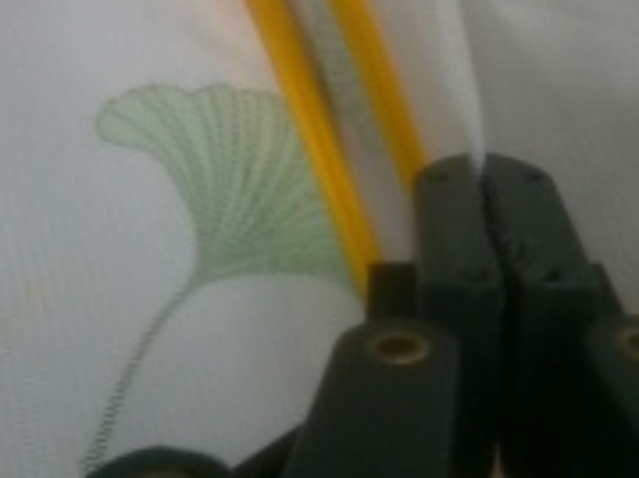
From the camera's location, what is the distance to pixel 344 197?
0.10m

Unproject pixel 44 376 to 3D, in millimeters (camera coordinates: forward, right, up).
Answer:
(117, -39, -19)

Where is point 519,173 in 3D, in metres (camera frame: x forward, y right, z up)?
(0.095, 0.025, 0.008)

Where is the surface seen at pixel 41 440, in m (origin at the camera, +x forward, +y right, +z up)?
(0.113, -0.038, -0.027)

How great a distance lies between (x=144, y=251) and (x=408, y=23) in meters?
0.05

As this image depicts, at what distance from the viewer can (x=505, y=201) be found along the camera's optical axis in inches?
3.49

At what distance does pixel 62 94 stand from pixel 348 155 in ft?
0.13

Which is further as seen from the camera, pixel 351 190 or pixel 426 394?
pixel 351 190

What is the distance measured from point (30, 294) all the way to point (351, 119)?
2.09 inches

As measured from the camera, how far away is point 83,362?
118 millimetres

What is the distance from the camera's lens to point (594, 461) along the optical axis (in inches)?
2.72

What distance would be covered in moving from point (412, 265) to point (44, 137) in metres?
0.05

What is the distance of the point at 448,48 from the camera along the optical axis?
106 millimetres

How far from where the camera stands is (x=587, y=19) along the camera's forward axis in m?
0.11

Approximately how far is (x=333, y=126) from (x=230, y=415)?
41 mm

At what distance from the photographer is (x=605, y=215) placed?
0.11m

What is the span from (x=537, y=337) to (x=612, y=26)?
6.2cm

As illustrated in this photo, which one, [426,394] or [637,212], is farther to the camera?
[637,212]

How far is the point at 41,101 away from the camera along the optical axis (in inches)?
4.12

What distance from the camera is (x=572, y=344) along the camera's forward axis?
0.07 m
